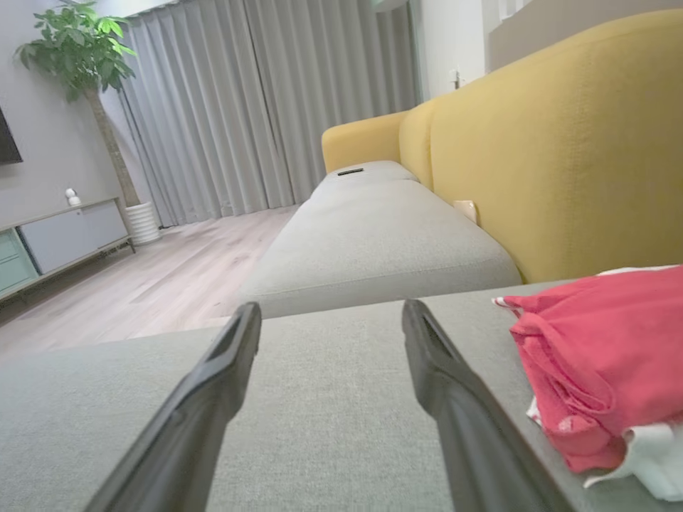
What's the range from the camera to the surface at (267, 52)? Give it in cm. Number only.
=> 349.5
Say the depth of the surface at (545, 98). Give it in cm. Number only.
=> 57.1
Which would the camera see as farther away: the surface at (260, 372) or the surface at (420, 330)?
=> surface at (260, 372)
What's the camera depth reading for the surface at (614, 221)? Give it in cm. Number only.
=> 53.8
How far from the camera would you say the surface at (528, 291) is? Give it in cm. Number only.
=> 43.5
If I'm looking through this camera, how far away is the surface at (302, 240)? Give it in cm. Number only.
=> 88.3
